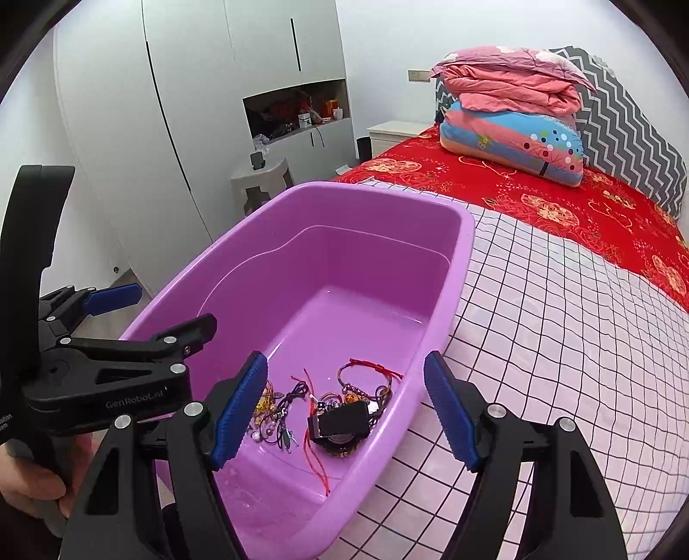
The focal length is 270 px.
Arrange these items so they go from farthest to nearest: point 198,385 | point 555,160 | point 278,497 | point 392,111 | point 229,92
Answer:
point 392,111
point 229,92
point 555,160
point 198,385
point 278,497

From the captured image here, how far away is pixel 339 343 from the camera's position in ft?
1.250

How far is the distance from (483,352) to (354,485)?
308 mm

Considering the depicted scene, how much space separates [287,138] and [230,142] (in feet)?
1.513

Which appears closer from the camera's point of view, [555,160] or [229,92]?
[555,160]

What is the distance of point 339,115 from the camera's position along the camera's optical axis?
76.16 inches

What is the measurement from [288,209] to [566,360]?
486 mm

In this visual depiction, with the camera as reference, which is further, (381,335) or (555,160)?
(555,160)

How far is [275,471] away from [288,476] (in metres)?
0.018

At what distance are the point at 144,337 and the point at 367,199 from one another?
1.003 ft

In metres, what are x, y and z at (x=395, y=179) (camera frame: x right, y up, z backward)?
(0.158, 0.362, -0.777)

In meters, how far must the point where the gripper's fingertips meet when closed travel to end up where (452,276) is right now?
0.113

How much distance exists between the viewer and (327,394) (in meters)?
0.324

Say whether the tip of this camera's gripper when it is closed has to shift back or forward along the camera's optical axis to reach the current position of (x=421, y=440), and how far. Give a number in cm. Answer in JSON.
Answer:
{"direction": "forward", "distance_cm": 14.3}

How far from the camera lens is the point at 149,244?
3.835 feet

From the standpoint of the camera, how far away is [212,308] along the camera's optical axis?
283 mm

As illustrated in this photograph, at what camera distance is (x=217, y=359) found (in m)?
0.300

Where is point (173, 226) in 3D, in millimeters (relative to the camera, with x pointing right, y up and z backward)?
(-994, 388, -1252)

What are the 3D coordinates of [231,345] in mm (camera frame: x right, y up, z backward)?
(-150, -67, -318)

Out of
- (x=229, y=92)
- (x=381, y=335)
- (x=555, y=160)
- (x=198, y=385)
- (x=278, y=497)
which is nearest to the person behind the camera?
(x=278, y=497)

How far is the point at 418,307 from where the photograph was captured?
38.0 cm

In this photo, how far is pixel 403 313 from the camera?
0.399 meters

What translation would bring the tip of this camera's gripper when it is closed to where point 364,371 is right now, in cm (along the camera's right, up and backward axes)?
(2.3, -6.8, -21.6)

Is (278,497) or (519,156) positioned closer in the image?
(278,497)

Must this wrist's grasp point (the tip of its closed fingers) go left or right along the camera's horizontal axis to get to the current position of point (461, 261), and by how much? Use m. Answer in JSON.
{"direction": "right", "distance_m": 0.094}

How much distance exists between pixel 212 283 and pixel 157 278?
140.7 cm

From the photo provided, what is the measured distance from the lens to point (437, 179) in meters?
0.767
